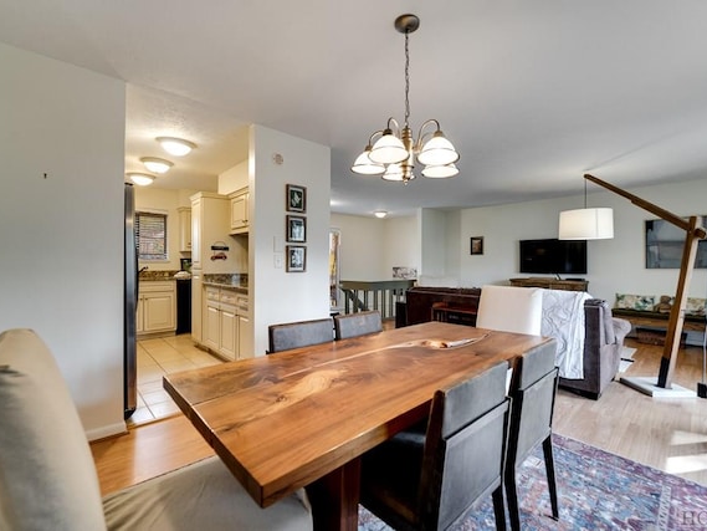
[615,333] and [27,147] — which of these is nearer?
[27,147]

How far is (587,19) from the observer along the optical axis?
65.8 inches

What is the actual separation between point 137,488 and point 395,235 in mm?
8341

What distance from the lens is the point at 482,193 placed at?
5.76m

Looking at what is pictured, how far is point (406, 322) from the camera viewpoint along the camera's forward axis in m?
4.30

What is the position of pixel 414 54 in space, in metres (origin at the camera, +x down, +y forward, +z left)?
(-1.25, 1.98, -0.36)

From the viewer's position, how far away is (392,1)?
1.58 meters

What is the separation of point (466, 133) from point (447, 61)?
48.0 inches

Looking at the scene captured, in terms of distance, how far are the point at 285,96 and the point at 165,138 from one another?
156cm

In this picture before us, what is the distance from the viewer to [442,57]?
2.02m

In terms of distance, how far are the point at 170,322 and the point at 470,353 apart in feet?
16.3

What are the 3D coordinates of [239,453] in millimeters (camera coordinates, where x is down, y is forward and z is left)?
(442, 801, 268)

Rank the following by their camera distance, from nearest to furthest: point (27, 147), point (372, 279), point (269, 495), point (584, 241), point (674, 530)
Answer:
point (269, 495)
point (674, 530)
point (27, 147)
point (584, 241)
point (372, 279)

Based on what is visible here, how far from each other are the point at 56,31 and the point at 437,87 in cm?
227

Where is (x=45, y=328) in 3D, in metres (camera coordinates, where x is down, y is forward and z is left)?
(0.39, 2.13, 1.89)

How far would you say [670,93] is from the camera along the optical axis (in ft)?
7.79

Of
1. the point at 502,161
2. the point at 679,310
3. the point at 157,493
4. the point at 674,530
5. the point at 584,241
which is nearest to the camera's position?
the point at 157,493

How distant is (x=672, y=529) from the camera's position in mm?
1464

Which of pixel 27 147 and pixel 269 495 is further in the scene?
pixel 27 147

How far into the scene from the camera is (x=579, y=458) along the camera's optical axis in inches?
78.3

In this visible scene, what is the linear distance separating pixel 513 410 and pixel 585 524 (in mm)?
814

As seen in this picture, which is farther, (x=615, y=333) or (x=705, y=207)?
(x=705, y=207)

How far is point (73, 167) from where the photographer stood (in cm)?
221
